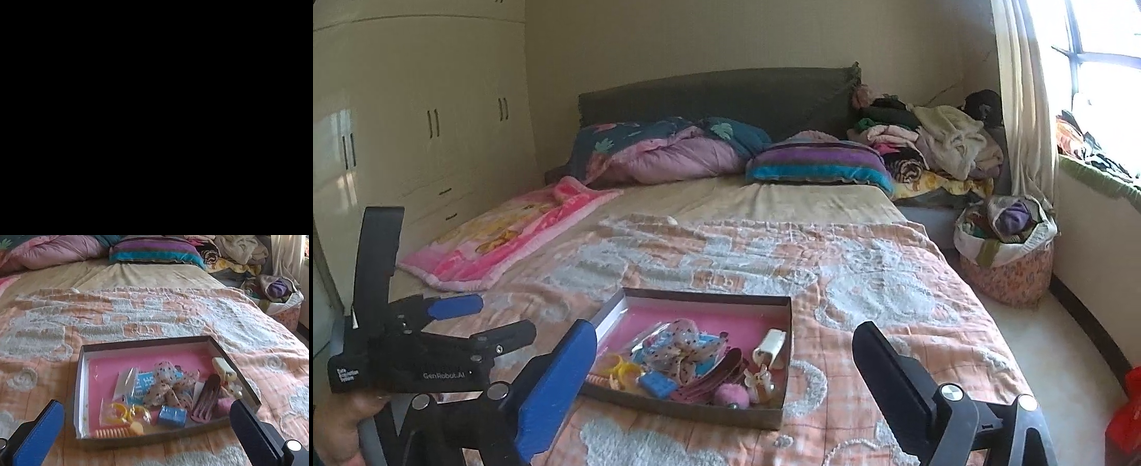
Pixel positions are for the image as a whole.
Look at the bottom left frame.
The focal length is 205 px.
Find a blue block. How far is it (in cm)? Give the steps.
Position in the image: (171, 416)
Endpoints: (158, 414), (186, 419)
Size in pixels = sqrt((186 - 158)**2 + (419 - 414)**2) = 28 px
Physical size ~ 4.3 cm
Depth = focal length * physical size / size in pixels = 205 * 4.3 / 28 = 31.5 cm
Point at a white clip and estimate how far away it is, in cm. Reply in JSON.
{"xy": [223, 367], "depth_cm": 37.1}
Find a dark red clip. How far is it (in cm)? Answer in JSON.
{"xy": [207, 400], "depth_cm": 32.3}
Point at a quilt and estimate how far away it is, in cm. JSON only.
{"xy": [53, 246], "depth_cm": 110.6}
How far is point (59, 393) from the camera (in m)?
0.352
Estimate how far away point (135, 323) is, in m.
0.556
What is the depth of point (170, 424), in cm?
29.2
